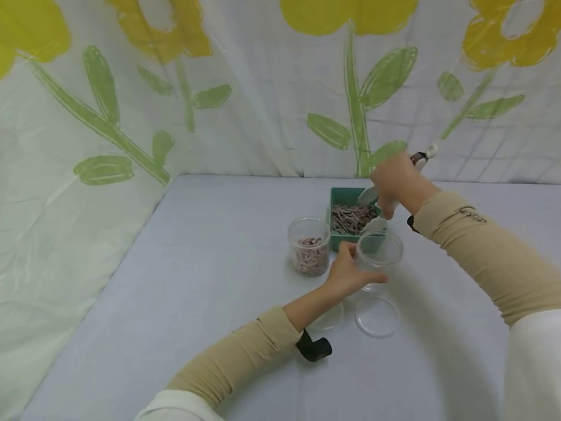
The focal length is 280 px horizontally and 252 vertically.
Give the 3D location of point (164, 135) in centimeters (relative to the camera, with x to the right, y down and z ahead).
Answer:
(-26.6, -19.3, 66.9)

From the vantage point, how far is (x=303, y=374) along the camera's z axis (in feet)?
1.361

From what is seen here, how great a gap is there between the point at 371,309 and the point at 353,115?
42.9cm

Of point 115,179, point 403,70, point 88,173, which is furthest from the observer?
point 115,179

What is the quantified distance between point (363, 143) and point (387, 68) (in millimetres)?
179

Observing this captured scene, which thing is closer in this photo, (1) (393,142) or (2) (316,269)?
(2) (316,269)

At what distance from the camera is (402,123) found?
55.8 centimetres

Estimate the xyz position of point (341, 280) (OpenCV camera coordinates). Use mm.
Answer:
(88, 112, 389)

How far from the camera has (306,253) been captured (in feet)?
1.718

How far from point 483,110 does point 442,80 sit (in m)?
0.115

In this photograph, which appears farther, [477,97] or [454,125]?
[454,125]

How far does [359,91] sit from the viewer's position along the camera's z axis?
1.785 feet

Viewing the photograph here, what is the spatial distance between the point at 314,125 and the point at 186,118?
278mm

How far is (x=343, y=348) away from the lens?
1.403 ft

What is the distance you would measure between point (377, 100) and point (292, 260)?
390mm

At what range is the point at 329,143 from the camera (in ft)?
2.025

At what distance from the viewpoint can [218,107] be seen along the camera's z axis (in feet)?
1.942

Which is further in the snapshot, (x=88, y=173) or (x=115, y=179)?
(x=115, y=179)

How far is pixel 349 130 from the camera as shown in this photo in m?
0.590

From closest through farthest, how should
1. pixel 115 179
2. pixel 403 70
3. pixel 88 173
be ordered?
pixel 403 70
pixel 88 173
pixel 115 179

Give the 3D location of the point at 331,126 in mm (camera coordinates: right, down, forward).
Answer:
(109, -198, 582)

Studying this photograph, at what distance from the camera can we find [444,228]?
0.991 feet

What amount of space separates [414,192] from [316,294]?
0.201 m
